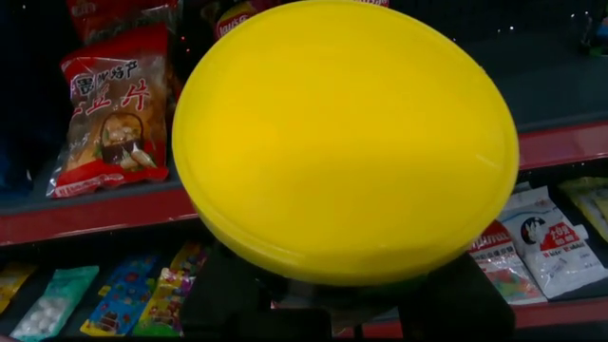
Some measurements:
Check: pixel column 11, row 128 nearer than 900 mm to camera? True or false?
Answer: true
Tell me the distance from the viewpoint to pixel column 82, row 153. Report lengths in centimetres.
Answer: 42.7 cm
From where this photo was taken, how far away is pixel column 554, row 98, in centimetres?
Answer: 37.5 cm
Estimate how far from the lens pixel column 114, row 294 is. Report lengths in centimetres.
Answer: 77.9 cm
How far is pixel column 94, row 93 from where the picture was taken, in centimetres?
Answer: 46.6 cm
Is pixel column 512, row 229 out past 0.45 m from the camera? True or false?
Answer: true
